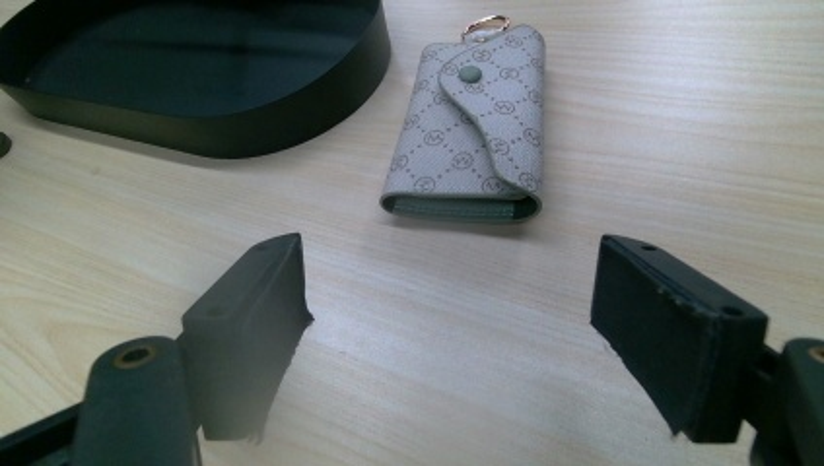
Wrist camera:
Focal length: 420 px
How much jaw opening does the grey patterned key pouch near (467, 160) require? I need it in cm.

5.8 centimetres

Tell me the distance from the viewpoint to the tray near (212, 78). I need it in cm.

26.9 centimetres

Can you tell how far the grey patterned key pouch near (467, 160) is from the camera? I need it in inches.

6.7 inches

